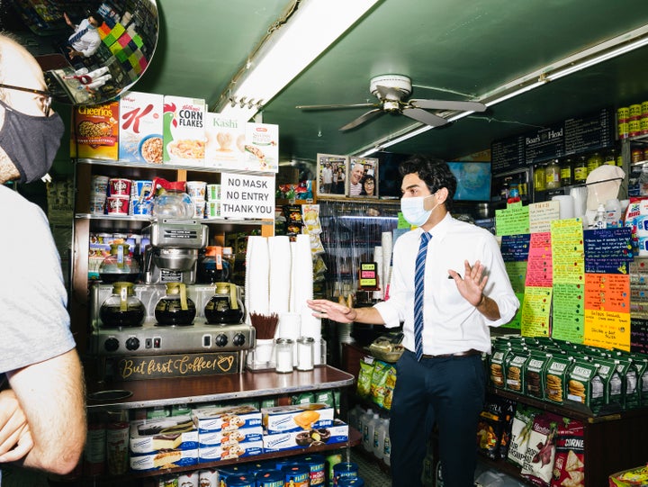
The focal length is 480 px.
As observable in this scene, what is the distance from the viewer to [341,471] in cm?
256

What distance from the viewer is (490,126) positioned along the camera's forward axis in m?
6.14

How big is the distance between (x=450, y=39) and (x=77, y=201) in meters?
3.06

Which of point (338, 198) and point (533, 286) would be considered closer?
point (533, 286)

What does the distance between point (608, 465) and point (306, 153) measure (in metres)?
6.34

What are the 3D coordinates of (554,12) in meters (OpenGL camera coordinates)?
(1.68, 1.68, -3.49)

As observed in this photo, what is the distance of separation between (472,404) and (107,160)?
243cm

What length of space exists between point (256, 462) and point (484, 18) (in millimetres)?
3417

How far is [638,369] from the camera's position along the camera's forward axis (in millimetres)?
2309

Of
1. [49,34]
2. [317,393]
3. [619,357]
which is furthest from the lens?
[317,393]

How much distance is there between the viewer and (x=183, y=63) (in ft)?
14.9

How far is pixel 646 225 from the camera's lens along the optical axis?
250 centimetres

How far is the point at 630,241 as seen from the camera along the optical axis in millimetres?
2504

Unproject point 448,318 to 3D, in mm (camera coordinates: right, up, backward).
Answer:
(602, -361, -2316)

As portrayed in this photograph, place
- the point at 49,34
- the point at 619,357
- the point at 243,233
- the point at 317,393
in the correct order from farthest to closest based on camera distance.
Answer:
the point at 243,233 > the point at 317,393 > the point at 619,357 > the point at 49,34

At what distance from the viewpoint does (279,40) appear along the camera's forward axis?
348 cm

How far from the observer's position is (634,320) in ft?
8.23

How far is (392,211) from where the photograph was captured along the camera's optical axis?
17.3 feet

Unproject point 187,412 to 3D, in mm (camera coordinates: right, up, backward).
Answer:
(-751, -932, -2643)

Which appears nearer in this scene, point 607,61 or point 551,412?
point 551,412

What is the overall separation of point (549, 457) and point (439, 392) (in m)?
0.76

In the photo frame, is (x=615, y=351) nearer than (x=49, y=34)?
No

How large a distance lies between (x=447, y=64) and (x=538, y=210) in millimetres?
1939
